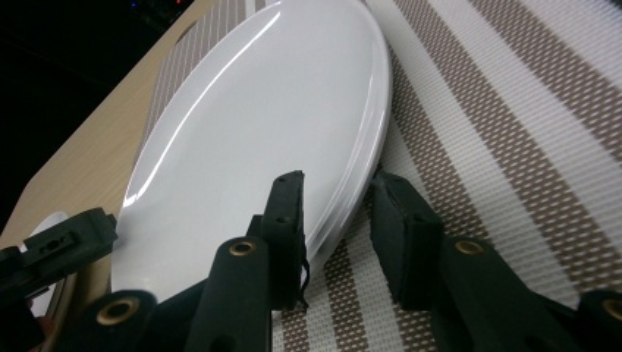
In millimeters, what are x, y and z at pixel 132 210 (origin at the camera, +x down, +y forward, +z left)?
(23, 213, 119)

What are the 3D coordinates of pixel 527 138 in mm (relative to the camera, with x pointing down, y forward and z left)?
(-11, 95, -65)

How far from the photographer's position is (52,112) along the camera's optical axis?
4.549 ft

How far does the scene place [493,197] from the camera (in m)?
0.09

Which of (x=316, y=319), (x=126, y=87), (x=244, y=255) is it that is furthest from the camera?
(x=126, y=87)

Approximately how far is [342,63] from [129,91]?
1.250 ft

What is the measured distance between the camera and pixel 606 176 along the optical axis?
0.262 feet

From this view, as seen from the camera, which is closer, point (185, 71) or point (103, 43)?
point (185, 71)

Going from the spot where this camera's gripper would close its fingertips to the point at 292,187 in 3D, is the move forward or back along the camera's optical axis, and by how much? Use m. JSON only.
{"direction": "back", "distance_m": 0.028}

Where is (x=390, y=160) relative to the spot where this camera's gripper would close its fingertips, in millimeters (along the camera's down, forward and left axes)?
(-12, 10, -22)

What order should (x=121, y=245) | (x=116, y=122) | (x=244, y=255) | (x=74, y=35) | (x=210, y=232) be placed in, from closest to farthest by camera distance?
(x=244, y=255) < (x=210, y=232) < (x=121, y=245) < (x=116, y=122) < (x=74, y=35)

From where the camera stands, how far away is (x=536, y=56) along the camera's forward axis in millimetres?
104

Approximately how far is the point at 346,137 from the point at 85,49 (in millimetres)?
1856

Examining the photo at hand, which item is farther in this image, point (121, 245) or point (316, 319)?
point (121, 245)

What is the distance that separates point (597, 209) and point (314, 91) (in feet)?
0.40

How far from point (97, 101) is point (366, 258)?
1.80m

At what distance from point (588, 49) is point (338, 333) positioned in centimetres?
11.7

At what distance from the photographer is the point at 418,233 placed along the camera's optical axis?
6.7cm

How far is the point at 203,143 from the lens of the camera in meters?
0.22

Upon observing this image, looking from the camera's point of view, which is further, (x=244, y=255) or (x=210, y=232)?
(x=210, y=232)

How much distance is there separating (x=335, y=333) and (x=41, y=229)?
1.153 ft

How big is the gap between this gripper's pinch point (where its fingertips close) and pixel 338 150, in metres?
0.02

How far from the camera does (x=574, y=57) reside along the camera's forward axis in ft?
0.32

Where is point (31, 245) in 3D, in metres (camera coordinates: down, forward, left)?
(0.039, 0.174, 0.153)

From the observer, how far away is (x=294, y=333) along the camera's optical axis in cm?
11.6

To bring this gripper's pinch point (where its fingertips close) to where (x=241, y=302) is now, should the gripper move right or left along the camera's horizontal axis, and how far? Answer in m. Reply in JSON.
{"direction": "left", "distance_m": 0.021}

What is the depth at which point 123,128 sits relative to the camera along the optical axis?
1.210 feet
